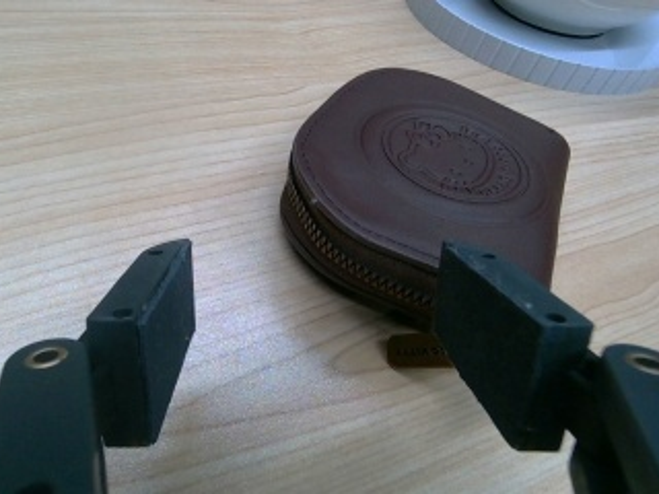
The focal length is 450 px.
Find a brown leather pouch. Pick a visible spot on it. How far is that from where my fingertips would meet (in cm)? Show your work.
Where the fingertips would meet: at (310, 276), depth ≈ 11.4 cm
Brown leather pouch: at (425, 167), depth ≈ 14.0 cm
Forward = object depth - fingertip depth = 14.0 - 11.4 = 2.6 cm
Right of the fingertips ≈ 3.8 cm
Down from the fingertips ≈ -3.2 cm
Total distance = √(forward² + right² + down²) = √(2.6² + 3.8² + (-3.2)²) = 5.6 cm
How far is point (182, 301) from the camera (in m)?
0.092
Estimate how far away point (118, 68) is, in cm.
20.3
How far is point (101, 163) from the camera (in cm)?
16.7
